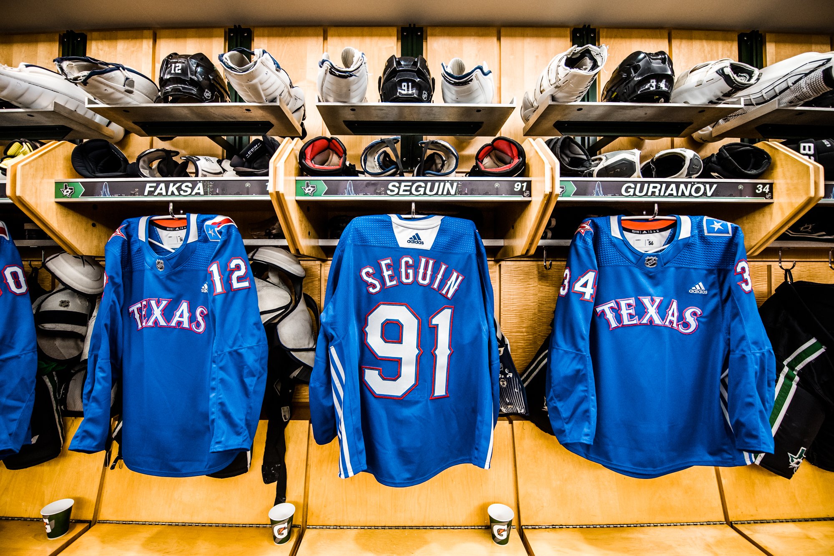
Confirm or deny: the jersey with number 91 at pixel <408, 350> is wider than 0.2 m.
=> Yes
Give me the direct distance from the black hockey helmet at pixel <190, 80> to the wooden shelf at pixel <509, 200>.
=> About 1.12 m apart.
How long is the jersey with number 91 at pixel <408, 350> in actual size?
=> About 0.81 m.
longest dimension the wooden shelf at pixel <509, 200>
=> It comes to about 0.87 m.
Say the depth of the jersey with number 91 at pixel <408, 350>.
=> I'd say 1.21 m.
